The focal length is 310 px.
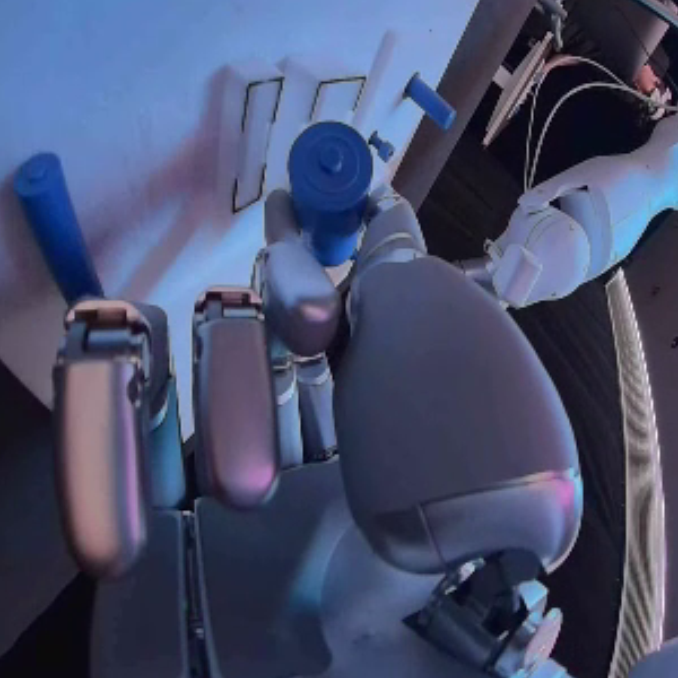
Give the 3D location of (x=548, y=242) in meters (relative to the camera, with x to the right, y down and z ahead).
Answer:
(0.214, -0.072, 0.259)

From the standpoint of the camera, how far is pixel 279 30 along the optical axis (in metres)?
0.094

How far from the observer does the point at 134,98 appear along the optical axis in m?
0.071

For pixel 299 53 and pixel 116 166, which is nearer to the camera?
pixel 116 166

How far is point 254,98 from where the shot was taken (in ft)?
0.331

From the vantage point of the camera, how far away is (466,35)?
0.246 m

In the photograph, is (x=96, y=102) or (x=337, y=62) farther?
(x=337, y=62)

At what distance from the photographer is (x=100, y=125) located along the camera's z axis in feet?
0.221

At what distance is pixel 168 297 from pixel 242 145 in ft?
0.256

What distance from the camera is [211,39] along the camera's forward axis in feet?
0.254

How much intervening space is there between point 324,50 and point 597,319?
8.358 feet

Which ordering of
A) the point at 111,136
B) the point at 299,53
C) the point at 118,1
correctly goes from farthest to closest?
the point at 299,53
the point at 111,136
the point at 118,1

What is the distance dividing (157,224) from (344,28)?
0.388 ft

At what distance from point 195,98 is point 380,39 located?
0.397ft

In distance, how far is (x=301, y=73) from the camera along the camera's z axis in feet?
0.344

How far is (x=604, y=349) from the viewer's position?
165.1 centimetres

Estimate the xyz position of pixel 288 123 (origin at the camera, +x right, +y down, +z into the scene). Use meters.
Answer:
(-0.024, -0.077, 0.121)

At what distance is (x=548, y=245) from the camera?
25.9cm

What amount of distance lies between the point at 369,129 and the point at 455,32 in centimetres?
13.5

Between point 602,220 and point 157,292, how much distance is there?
0.405m

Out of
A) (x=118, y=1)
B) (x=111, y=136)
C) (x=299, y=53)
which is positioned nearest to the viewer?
(x=118, y=1)

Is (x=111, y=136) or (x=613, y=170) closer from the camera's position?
(x=111, y=136)

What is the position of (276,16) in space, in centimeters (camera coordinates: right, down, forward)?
(-2.6, -9.9, 8.9)
